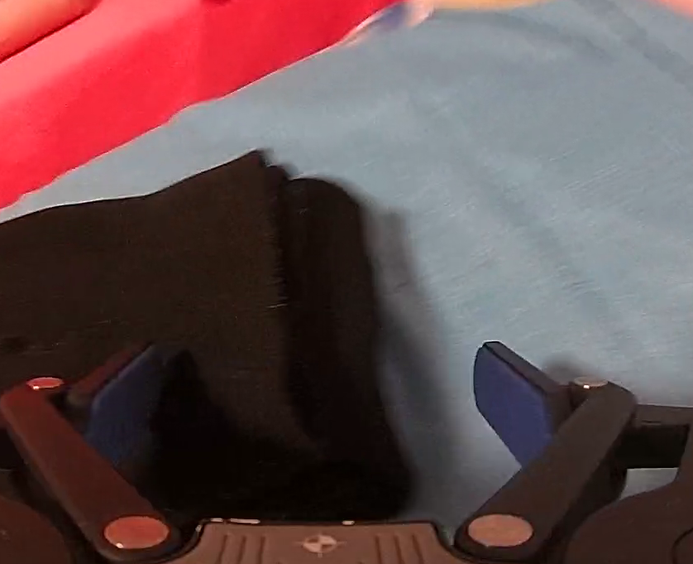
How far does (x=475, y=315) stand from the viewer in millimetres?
208

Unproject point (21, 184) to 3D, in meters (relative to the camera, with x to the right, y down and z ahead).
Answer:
(-0.434, -0.121, 0.740)

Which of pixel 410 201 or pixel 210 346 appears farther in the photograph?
pixel 410 201

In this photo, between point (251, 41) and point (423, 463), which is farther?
point (251, 41)

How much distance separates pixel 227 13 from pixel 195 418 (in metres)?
0.698

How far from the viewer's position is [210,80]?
0.750 metres

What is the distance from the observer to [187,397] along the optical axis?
0.448ft

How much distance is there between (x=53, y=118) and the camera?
71.8 cm

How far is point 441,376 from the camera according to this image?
0.644 feet

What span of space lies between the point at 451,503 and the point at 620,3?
0.943 feet

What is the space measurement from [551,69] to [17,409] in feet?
0.933

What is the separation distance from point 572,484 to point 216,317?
0.101 m

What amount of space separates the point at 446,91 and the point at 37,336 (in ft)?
0.738

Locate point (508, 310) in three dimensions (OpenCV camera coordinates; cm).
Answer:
(5.5, 1.1, 20.6)

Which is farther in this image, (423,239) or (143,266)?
(423,239)

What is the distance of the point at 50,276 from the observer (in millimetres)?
205

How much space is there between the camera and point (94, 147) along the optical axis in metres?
0.747

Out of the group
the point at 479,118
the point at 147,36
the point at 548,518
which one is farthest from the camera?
the point at 147,36

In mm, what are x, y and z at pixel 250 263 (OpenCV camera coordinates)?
(-26, -5, 166)

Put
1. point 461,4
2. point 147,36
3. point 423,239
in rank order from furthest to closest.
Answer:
point 147,36 → point 461,4 → point 423,239

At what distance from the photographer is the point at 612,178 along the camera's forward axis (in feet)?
0.754

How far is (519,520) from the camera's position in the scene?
63 millimetres

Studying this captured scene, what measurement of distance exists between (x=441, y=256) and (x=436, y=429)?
0.236ft
